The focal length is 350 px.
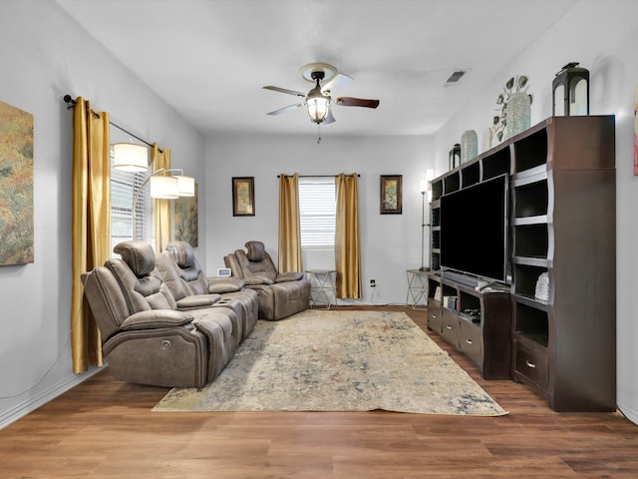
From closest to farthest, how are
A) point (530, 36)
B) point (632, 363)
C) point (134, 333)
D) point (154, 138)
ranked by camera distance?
point (632, 363)
point (134, 333)
point (530, 36)
point (154, 138)

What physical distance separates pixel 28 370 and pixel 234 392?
1.34 meters

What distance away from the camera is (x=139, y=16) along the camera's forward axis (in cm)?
273

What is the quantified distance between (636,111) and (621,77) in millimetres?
309

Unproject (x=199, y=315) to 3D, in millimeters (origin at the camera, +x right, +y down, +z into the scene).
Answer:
(-1038, 665, 3086)

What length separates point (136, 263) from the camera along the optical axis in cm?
285

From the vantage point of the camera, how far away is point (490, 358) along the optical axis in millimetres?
2805

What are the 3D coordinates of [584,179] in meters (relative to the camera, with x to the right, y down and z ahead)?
(1.70, -0.39, 2.27)

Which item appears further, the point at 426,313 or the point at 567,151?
the point at 426,313

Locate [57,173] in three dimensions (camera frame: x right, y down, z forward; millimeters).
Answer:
(-1922, -487, 2600)

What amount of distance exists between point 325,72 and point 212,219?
3462mm

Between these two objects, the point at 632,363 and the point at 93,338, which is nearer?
the point at 632,363

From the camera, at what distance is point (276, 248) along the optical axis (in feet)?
19.9

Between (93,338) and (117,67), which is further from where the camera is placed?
(117,67)

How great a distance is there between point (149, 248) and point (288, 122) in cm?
307

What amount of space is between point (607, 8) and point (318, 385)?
10.7ft

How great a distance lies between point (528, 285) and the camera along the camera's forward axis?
2752 mm

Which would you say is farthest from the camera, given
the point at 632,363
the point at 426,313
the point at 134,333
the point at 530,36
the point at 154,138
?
the point at 426,313

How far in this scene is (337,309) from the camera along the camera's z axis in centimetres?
561

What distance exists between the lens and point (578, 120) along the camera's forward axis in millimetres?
2264

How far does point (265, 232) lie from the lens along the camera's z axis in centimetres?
607

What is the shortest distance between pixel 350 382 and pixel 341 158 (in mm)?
4174

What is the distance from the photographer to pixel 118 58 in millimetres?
3375
